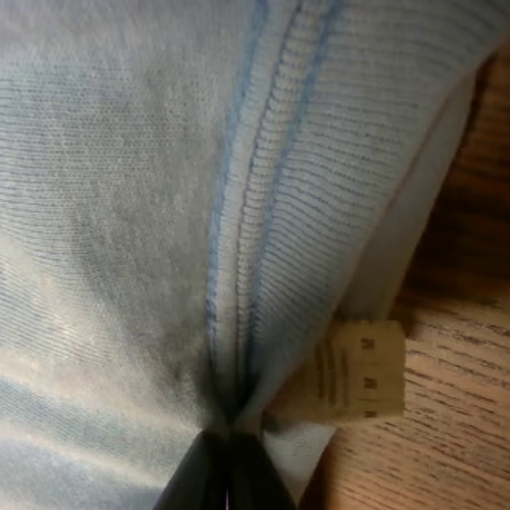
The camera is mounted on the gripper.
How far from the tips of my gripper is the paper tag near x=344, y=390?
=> 26 millimetres
